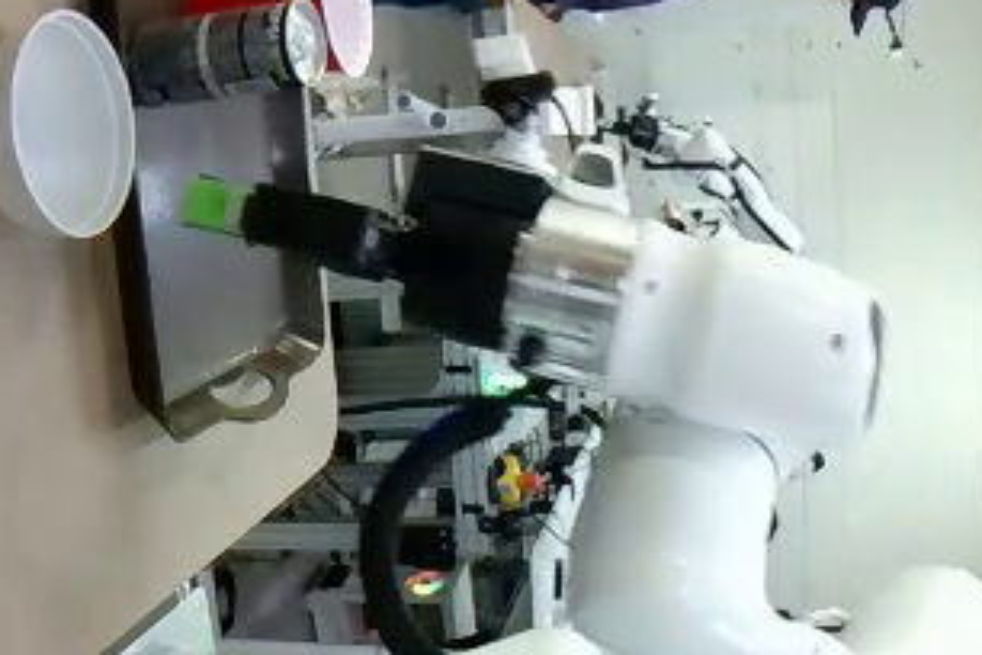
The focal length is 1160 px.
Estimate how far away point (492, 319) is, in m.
0.540
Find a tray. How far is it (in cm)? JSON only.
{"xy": [219, 316], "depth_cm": 80.3}
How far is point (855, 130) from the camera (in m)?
4.106
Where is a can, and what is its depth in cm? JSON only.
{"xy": [255, 46], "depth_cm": 62.6}
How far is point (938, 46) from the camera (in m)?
3.985
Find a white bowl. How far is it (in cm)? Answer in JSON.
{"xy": [49, 101], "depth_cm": 57.8}
